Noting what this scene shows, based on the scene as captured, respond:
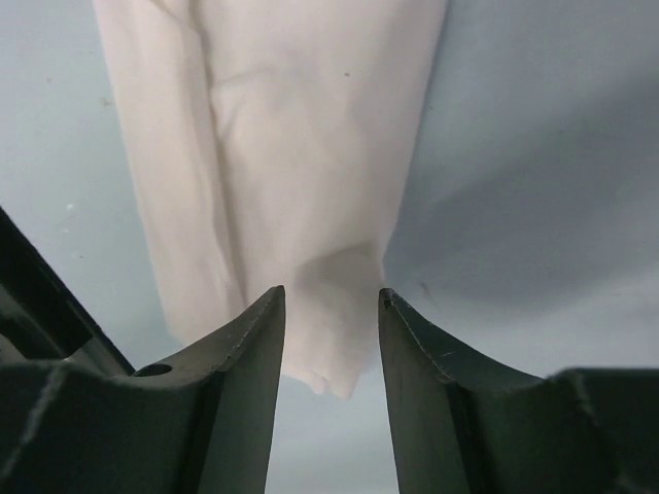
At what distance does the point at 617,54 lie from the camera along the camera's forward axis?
0.112m

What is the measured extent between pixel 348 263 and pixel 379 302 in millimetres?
25

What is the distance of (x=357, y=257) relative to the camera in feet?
0.518

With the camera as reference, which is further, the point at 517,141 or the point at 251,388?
the point at 517,141

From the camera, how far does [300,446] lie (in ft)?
0.707

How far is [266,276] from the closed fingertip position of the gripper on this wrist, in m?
0.036

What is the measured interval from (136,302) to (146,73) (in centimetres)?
10.7

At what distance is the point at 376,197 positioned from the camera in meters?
0.146

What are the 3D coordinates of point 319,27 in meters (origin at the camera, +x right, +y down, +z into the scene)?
(-0.005, -0.070, 0.125)

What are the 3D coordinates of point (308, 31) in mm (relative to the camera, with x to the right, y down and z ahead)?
(-8, -69, 127)

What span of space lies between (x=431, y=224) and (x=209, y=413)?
0.107m

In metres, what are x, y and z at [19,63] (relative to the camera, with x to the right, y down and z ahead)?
(-0.122, -0.072, 0.155)

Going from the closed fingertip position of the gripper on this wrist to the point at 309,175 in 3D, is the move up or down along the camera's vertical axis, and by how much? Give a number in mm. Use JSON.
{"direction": "up", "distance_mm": 44}

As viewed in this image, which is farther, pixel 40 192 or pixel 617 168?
pixel 40 192

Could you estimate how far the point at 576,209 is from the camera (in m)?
0.133

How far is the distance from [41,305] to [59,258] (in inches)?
1.76

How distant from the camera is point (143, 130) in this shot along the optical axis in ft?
0.509

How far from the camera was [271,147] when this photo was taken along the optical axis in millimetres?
147

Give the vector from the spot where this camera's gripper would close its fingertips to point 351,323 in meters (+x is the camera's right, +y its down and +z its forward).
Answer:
(0.009, 0.015, 0.022)

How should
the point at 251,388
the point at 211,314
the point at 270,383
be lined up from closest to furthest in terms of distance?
the point at 251,388 → the point at 270,383 → the point at 211,314

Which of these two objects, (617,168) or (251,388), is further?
(617,168)

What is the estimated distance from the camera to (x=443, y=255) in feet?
0.492

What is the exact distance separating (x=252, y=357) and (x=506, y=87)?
107mm

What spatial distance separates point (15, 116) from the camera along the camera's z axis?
0.165 meters

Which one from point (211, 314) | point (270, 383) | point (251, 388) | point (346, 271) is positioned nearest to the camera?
point (251, 388)

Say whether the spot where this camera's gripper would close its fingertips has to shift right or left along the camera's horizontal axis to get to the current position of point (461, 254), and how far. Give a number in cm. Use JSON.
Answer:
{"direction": "right", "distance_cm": 4.8}

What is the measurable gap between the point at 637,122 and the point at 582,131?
15mm
